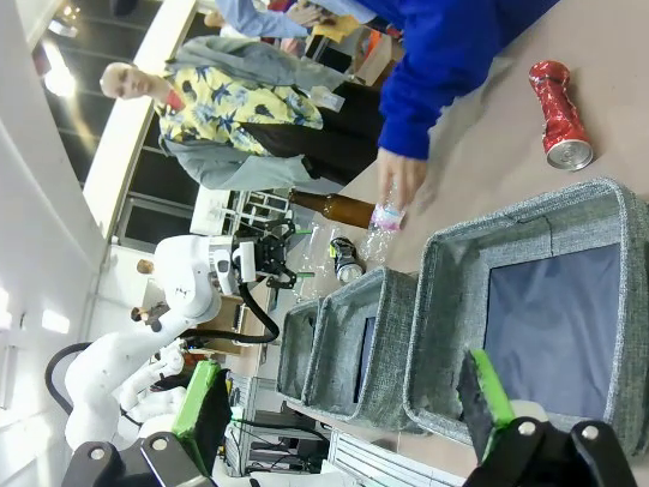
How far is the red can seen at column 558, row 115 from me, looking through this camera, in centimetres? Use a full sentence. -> The red can seen at column 558, row 115 appears at a camera distance of 39.7 centimetres.
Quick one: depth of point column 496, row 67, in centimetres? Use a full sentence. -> From the lens, point column 496, row 67 is about 59.2 centimetres away.
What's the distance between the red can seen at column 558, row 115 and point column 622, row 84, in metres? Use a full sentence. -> Measured in 3D, the distance from the red can seen at column 558, row 115 to point column 622, row 84 is 0.083 metres.
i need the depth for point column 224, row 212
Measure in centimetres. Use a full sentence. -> The z-distance from the camera to point column 224, row 212 is 575.1 centimetres.
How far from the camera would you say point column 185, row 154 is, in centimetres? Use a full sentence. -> Seen from the camera, point column 185, row 154 lies at a depth of 163.7 centimetres.
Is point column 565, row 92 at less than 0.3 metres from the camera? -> No.
